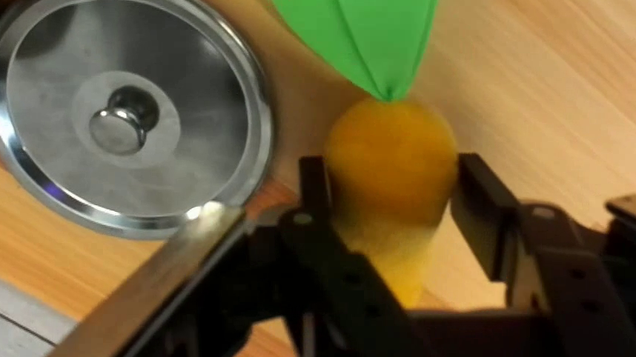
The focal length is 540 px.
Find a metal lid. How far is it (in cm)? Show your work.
Position in the image: (124, 103)
Edge pixels: (0, 155), (247, 48)
Size in pixels = sqrt((247 - 0)^2 + (155 - 48)^2) = 269 px
True size: about 9.5 cm
Depth = focal length * true size / size in pixels = 540 * 9.5 / 269 = 19.1 cm
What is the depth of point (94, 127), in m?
0.186
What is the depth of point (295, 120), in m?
0.193
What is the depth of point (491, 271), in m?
0.139
